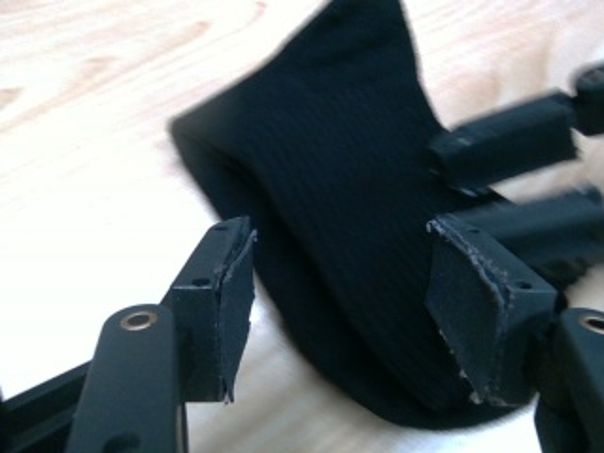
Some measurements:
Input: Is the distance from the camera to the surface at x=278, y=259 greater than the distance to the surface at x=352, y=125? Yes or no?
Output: No
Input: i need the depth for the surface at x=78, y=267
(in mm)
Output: 125 millimeters
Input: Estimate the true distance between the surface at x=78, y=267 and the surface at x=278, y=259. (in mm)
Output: 63 millimeters
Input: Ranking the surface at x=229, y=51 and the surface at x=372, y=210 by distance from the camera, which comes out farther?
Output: The surface at x=229, y=51
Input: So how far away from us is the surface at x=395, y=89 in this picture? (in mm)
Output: 158 millimeters
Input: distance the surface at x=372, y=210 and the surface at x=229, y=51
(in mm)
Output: 106 millimeters
